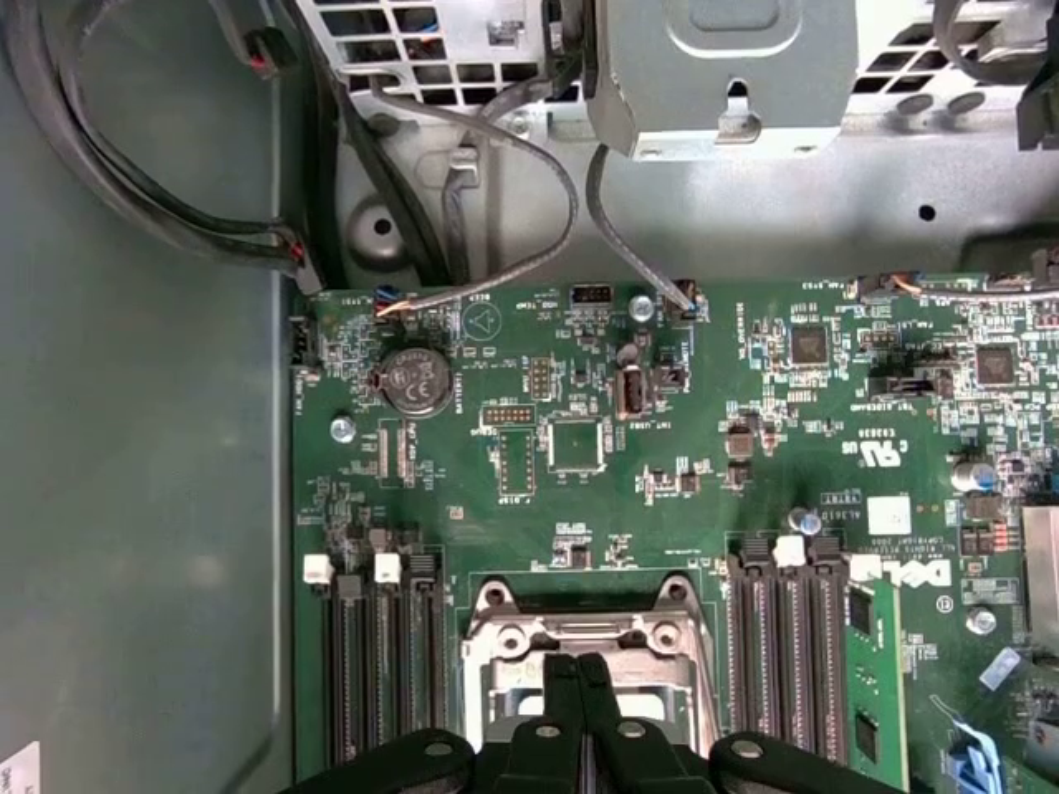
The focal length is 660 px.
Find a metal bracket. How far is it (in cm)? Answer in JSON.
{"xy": [720, 68], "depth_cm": 12.6}
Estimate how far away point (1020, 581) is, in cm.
19.9
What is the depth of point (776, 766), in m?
0.09
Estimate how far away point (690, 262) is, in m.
0.22
